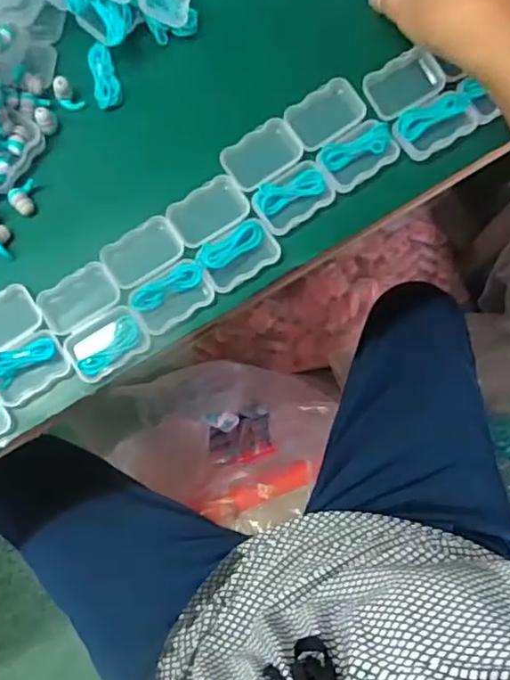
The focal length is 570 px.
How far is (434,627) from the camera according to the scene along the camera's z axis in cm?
29.1

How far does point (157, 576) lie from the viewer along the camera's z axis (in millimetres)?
566

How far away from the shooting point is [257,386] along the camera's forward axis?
97.3 cm

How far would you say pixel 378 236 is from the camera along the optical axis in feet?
3.590

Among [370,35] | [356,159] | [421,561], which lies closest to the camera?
[421,561]

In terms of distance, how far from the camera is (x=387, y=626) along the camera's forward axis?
0.306m

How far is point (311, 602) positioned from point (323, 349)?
27.86 inches

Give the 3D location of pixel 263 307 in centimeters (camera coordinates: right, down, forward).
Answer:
(1.3, -5.2, 104.3)

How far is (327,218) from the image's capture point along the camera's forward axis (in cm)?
43.6

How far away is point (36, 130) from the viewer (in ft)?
1.424

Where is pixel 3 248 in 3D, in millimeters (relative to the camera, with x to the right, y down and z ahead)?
(-183, -64, 416)

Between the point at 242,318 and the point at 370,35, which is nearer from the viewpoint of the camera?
the point at 370,35

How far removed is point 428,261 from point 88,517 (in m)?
0.825

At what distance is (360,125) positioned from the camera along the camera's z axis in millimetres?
449

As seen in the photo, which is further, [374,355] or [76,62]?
[374,355]

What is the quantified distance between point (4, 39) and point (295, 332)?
2.313ft

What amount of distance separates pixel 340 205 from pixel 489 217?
0.731 m

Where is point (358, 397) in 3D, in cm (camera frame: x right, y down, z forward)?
(10.9, 6.6, 60.8)

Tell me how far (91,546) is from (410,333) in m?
0.406

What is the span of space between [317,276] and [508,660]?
2.769 feet

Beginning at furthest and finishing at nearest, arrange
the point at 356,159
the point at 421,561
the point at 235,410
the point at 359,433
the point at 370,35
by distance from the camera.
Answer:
the point at 235,410 > the point at 359,433 > the point at 370,35 > the point at 356,159 > the point at 421,561

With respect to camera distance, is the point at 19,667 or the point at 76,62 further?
the point at 19,667

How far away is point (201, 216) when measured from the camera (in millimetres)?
427
